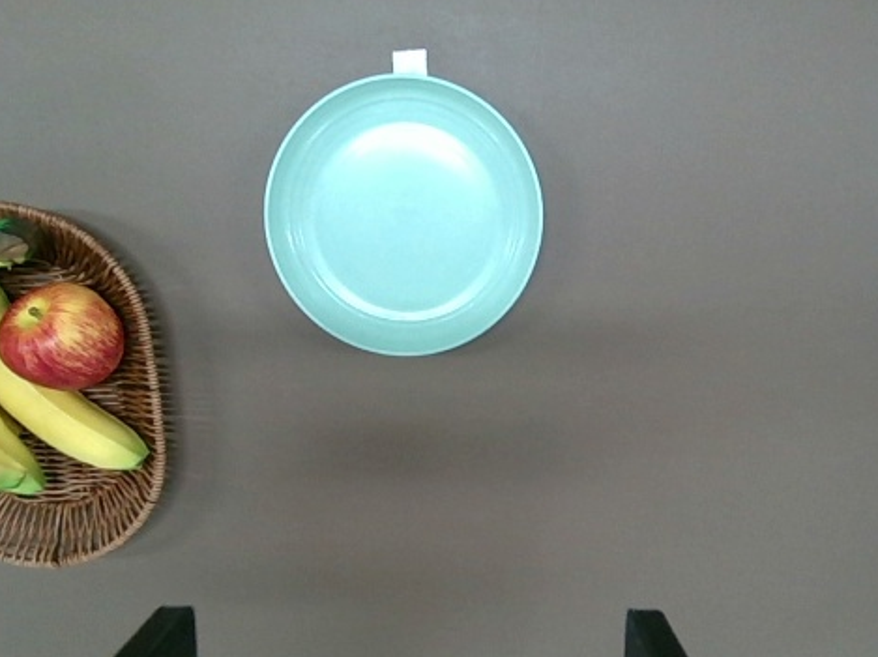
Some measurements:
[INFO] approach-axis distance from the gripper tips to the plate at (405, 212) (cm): 38
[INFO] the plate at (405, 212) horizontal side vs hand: left
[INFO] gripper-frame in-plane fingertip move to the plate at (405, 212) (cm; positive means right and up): [-3, 13]
